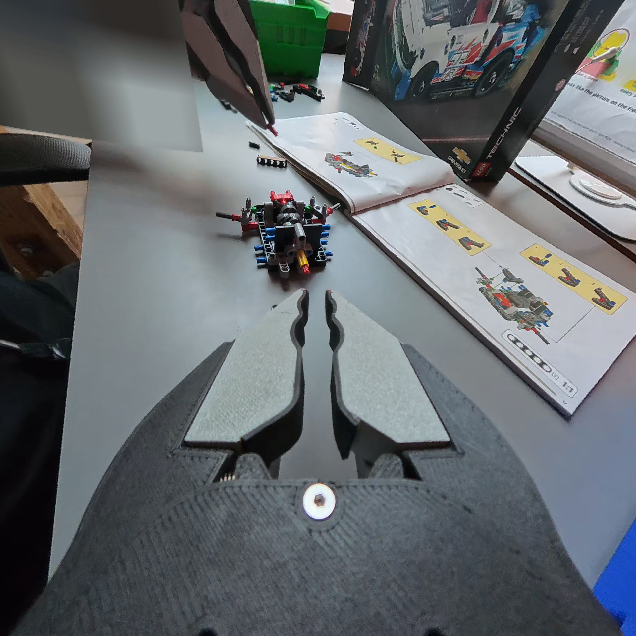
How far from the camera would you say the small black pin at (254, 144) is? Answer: Estimated at 37.0 centimetres.
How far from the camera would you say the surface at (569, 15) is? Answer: Estimated at 26.2 centimetres.
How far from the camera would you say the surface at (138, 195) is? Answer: Estimated at 28.1 centimetres.
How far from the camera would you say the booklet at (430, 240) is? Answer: Estimated at 29.1 centimetres.
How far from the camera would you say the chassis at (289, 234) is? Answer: Estimated at 22.5 centimetres.
